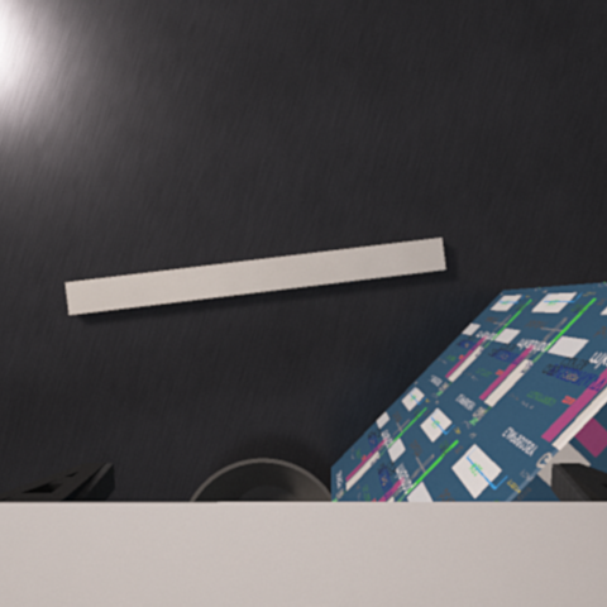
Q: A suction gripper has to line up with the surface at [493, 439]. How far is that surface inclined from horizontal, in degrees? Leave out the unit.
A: 90
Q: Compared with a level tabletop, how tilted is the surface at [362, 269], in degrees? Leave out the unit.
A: 0
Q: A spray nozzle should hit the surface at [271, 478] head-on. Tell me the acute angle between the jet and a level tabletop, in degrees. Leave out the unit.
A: 36
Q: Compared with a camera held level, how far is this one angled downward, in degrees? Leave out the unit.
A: 88
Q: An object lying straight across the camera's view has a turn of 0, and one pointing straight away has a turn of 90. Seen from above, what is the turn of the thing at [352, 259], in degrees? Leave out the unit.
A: 7
